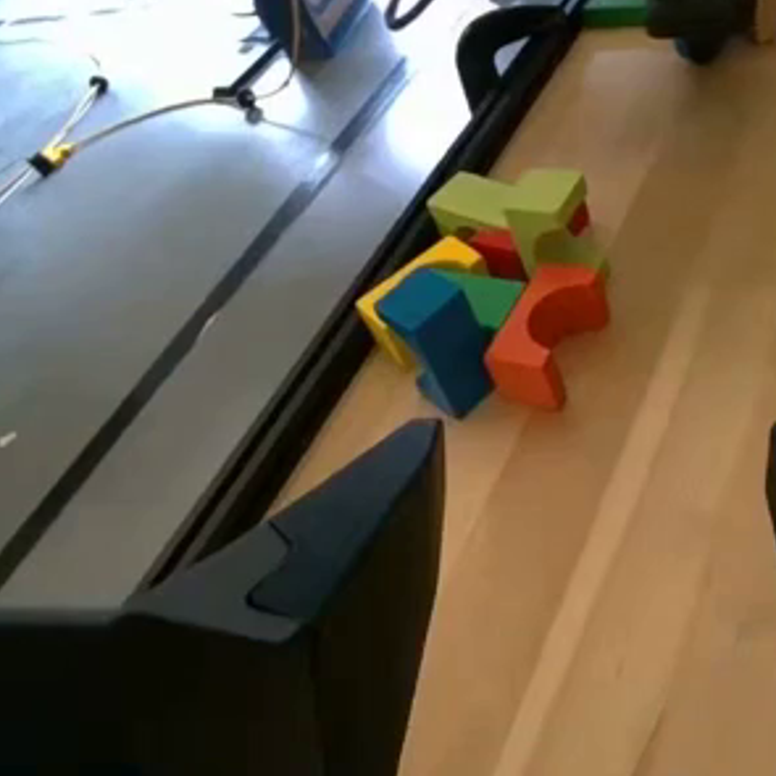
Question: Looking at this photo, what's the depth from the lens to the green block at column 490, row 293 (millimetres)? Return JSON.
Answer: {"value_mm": 396}

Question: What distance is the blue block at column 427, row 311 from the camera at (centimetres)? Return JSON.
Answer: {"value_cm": 35}

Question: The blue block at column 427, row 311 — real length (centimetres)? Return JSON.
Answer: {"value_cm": 7}

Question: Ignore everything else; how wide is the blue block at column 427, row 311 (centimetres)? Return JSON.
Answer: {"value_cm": 3}

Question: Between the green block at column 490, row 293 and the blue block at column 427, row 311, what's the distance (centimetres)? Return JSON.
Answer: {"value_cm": 5}

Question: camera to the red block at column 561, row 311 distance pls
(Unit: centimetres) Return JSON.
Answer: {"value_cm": 39}

